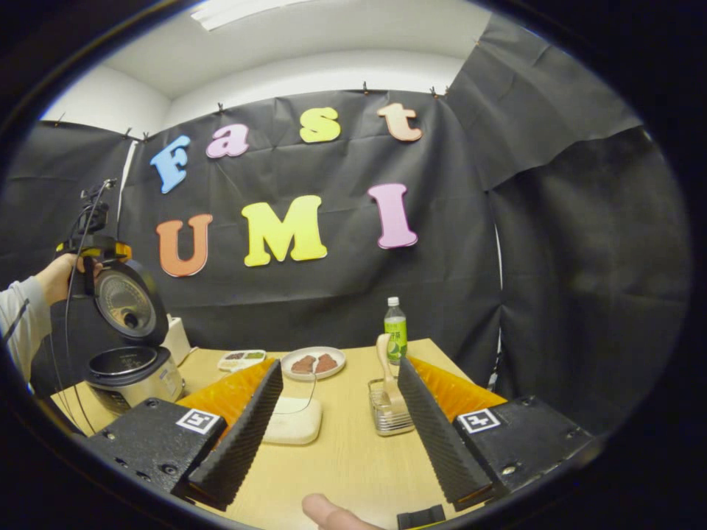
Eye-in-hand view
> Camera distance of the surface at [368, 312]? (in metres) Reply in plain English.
I'd estimate 0.946 metres.
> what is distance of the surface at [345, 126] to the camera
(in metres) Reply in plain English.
Estimated at 0.949 metres.
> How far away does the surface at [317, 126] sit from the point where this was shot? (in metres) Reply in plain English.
Looks like 0.936 metres.
